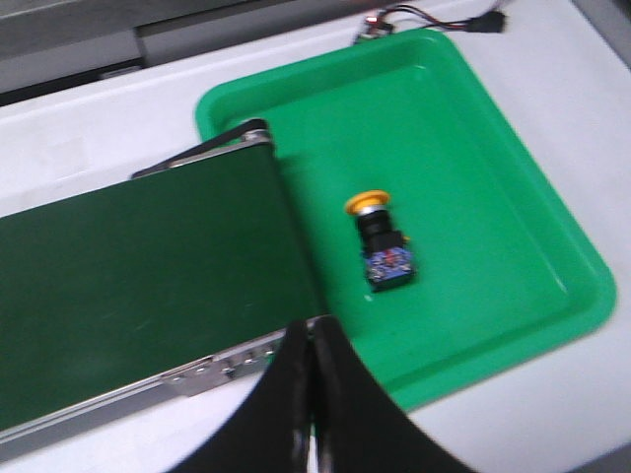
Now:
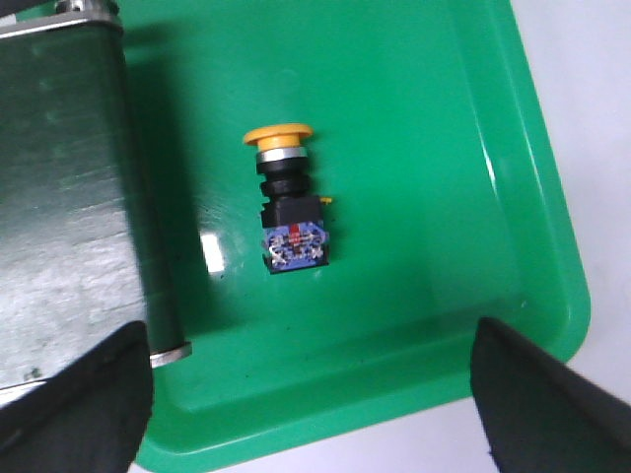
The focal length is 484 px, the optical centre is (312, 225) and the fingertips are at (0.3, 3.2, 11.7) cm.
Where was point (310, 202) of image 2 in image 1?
[395, 235]
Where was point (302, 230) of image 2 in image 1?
[393, 252]
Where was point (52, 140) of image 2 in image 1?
[246, 203]
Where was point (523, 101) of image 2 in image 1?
[526, 165]
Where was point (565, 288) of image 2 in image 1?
[594, 272]
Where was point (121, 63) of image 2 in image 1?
[275, 165]
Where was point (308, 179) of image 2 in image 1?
[391, 225]
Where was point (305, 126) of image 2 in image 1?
[383, 191]
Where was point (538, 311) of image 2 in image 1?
[579, 291]
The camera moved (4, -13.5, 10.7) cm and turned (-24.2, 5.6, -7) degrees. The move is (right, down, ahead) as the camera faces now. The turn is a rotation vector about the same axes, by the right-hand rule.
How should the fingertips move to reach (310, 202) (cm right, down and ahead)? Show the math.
Match in image 1: (395, 235)
Lens distortion: small
Corrected for the turn = (395, 235) rotated by (24.2, -5.6, 7) degrees = (362, 29)
Shift in y = 29 - 202 = -173 px
Pixels from centre = 29 - 225 = -196 px
Depth = (focal length * move down - pixels from centre * move ahead) / shift = (484 * (-13.5) - (-196) * 10.7) / (-173) = (-6534 - (-2097.2)) / (-173) = -4436.8 / (-173) = 25.6 cm
Right of the camera = (x - centre x) * depth / focal length = (310 - 312) * 25.6 / 484 = -0.1 cm
Down from the camera = (y - centre y) * depth / focal length = (202 - 225) * 25.6 / 484 = -1.2 cm
Offset = (right, down, depth) - fingertips = (-0.1, -1.2, 25.6) - (0.3, 3.2, 11.7) = (-0.4, -4.4, 13.9) cm
Between the fingers? no
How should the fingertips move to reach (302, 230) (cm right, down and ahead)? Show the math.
Match in image 1: (393, 252)
Lens distortion: small
Corrected for the turn = (393, 252) rotated by (24.2, -5.6, 7) degrees = (357, 48)
Shift in y = 48 - 230 = -182 px
Pixels from centre = 48 - 225 = -177 px
Depth = (focal length * move down - pixels from centre * move ahead) / shift = (484 * (-13.5) - (-177) * 10.7) / (-182) = (-6534 - (-1893.9)) / (-182) = -4640.1 / (-182) = 25.5 cm
Right of the camera = (x - centre x) * depth / focal length = (302 - 312) * 25.5 / 484 = -0.5 cm
Down from the camera = (y - centre y) * depth / focal length = (230 - 225) * 25.5 / 484 = 0.3 cm
Offset = (right, down, depth) - fingertips = (-0.5, 0.3, 25.5) - (0.3, 3.2, 11.7) = (-0.8, -2.9, 13.8) cm
Between the fingers? no
